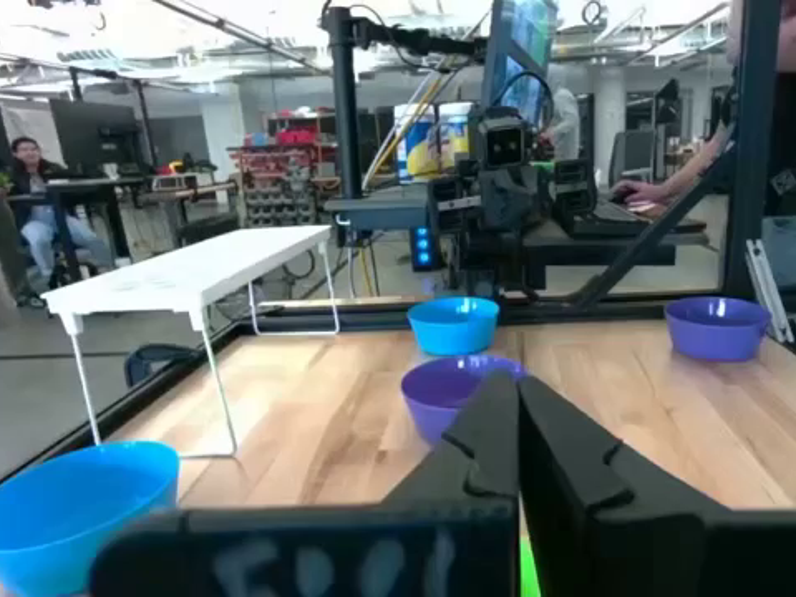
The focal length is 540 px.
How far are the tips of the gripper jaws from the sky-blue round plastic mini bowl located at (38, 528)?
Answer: 40.1 centimetres.
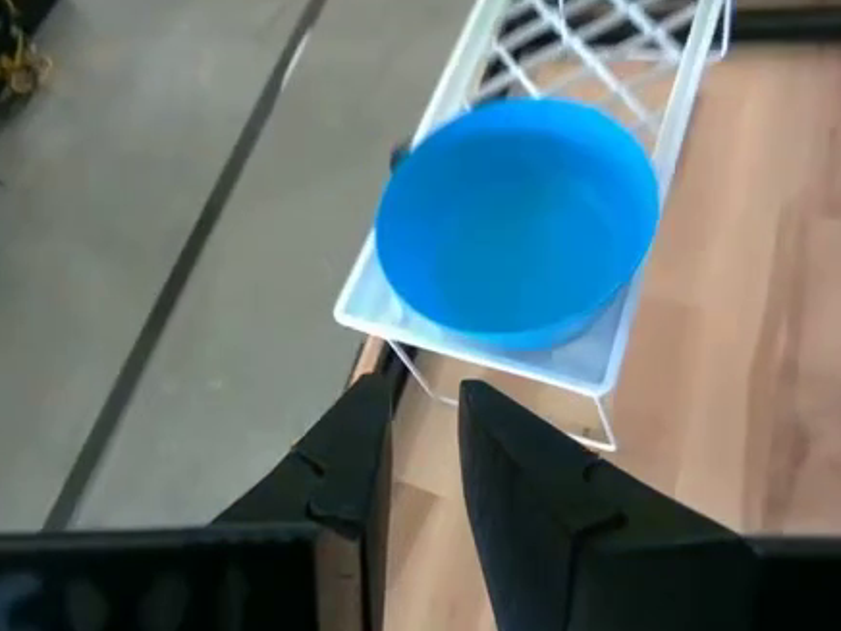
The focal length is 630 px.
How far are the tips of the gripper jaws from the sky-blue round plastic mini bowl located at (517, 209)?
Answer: 18.8 centimetres.
